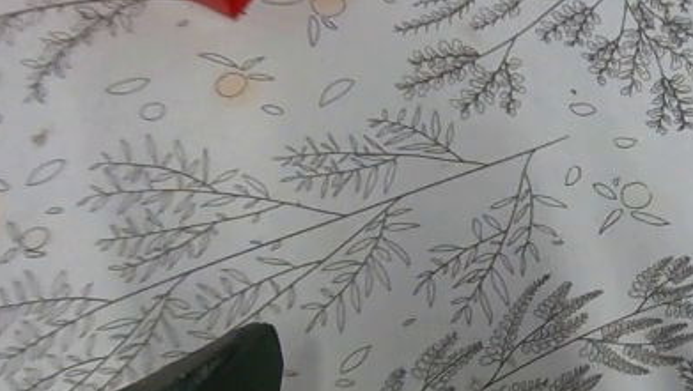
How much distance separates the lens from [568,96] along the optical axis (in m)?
0.210

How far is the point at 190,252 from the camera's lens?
209 millimetres

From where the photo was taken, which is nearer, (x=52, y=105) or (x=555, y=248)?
(x=555, y=248)

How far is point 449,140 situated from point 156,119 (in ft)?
0.264

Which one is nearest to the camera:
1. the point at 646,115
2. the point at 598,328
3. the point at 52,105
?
the point at 598,328

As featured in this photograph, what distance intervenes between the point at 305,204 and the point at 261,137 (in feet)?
0.078

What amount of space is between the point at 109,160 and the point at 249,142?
37 mm

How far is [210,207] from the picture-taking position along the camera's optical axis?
21.3 centimetres

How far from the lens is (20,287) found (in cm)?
21.2

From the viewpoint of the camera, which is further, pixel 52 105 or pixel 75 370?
pixel 52 105

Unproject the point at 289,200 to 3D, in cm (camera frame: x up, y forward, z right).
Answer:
(-0.2, 21.0, -1.4)

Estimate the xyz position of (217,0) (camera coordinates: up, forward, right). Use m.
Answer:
(0.054, 0.230, -0.035)

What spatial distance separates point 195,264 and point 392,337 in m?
0.054

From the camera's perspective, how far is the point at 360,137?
21.4 cm

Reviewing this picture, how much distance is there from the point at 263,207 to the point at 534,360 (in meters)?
0.081

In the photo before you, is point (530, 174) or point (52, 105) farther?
point (52, 105)

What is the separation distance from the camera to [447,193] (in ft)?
0.670

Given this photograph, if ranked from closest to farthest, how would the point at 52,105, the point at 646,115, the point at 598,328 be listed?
1. the point at 598,328
2. the point at 646,115
3. the point at 52,105

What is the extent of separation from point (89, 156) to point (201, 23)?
0.049m

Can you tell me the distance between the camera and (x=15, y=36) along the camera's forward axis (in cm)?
24.3

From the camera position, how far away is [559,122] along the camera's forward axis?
0.207 metres

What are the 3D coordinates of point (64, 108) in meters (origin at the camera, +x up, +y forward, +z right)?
(0.023, 0.231, -0.075)

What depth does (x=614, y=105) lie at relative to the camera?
207 mm
